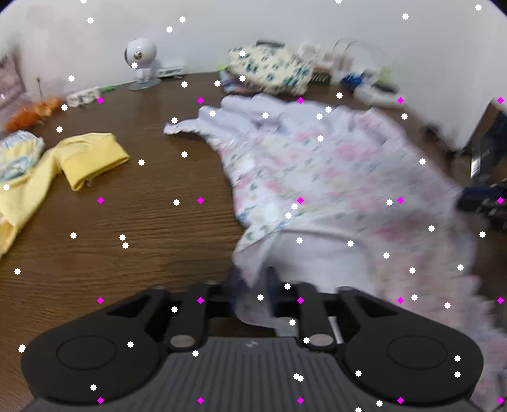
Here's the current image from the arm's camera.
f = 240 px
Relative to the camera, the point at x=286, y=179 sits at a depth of 24.9 centimetres.
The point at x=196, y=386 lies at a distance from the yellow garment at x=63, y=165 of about 33.4 centimetres.
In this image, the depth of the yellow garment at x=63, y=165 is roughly 24.0 centimetres.
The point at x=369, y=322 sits 6.4 centimetres from the camera.
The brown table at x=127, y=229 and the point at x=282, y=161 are 18.6 centimetres apart.
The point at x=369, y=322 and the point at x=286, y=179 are 19.8 centimetres apart.
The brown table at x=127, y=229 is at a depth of 21.2 centimetres.
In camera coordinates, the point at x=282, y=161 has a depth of 27.3 centimetres.
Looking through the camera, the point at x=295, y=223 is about 19.2 centimetres away.
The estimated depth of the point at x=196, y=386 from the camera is 4.2 centimetres.
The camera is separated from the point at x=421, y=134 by 43.3 centimetres.
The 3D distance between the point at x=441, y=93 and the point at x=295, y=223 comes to 103.1 centimetres.
